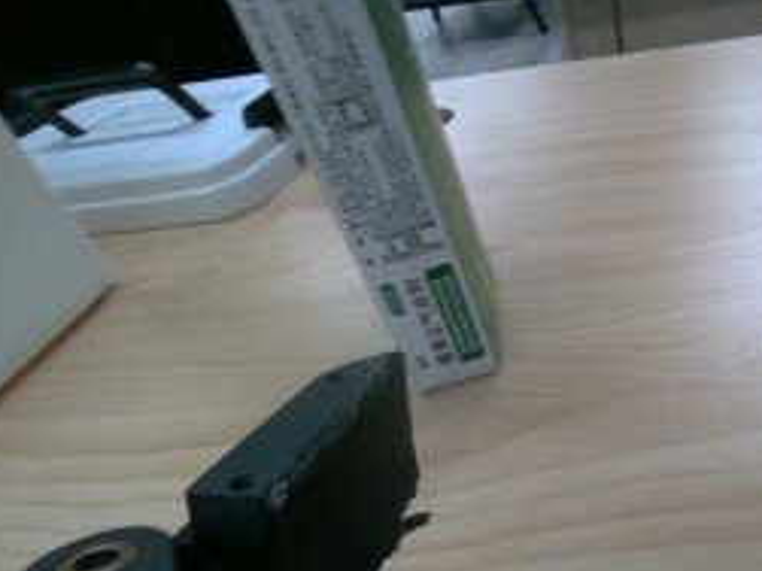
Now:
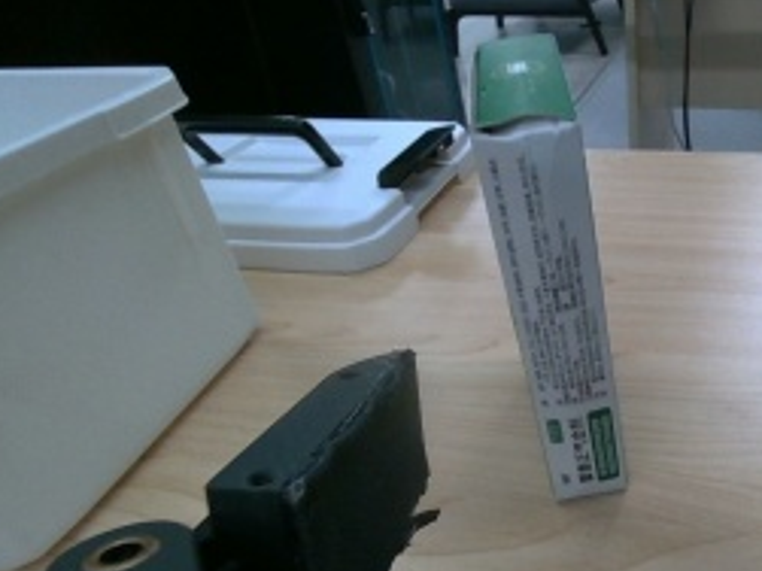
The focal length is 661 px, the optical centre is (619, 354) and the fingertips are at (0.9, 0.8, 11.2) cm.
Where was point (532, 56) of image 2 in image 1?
out of view
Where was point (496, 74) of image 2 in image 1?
out of view
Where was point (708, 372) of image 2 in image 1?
[604, 247]
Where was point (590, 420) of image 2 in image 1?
[430, 281]
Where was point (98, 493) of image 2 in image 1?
out of view
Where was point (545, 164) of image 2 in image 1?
out of view
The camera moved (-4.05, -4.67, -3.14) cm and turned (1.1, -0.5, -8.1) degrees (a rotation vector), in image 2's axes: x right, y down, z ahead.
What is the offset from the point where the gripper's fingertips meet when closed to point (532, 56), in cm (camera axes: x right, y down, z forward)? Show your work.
In image 1: out of view, so can't triangulate
Depth by eye: about 18.1 cm
Right of the camera = (x - centre x) * depth / focal length = (532 - 619) * 18.1 / 661 = -2.4 cm
Down from the camera = (y - centre y) * depth / focal length = (56 - 354) * 18.1 / 661 = -8.2 cm
Offset = (right, down, depth) - fingertips = (-2.4, -8.2, 18.1) - (0.9, 0.8, 11.2) = (-3.3, -9.0, 6.9) cm
Would the fingertips close on that exact spot? no
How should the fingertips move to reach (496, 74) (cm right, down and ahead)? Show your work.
In image 1: out of view, so can't triangulate
Depth by eye: about 17.4 cm
Right of the camera = (x - centre x) * depth / focal length = (496 - 619) * 17.4 / 661 = -3.2 cm
Down from the camera = (y - centre y) * depth / focal length = (74 - 354) * 17.4 / 661 = -7.4 cm
Offset = (right, down, depth) - fingertips = (-3.2, -7.4, 17.4) - (0.9, 0.8, 11.2) = (-4.1, -8.2, 6.2) cm
Would the fingertips close on that exact spot? no
